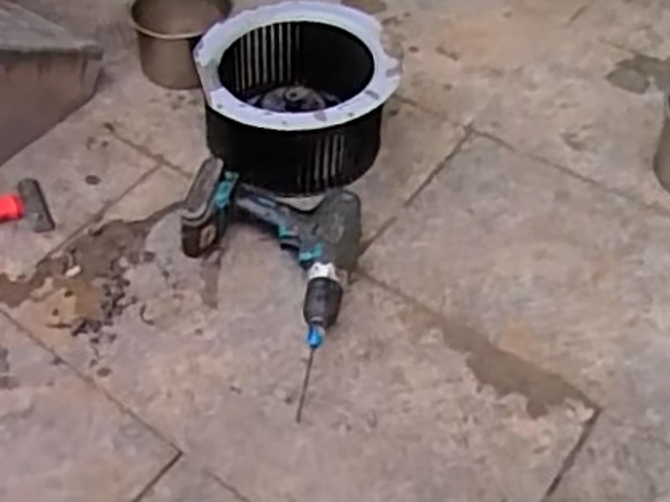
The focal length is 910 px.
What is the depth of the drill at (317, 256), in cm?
102.4
